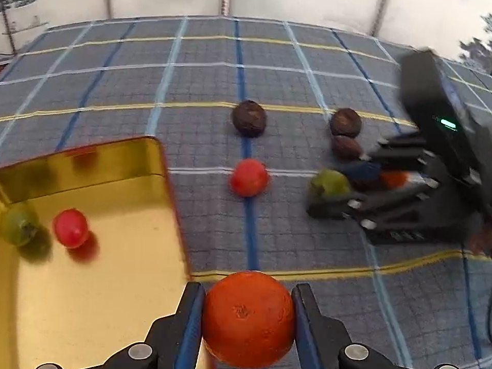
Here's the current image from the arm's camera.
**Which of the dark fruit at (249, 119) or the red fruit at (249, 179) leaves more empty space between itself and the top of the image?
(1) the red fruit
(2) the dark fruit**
(1)

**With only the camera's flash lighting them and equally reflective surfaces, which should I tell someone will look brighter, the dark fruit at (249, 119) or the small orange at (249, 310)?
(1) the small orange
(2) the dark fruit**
(1)

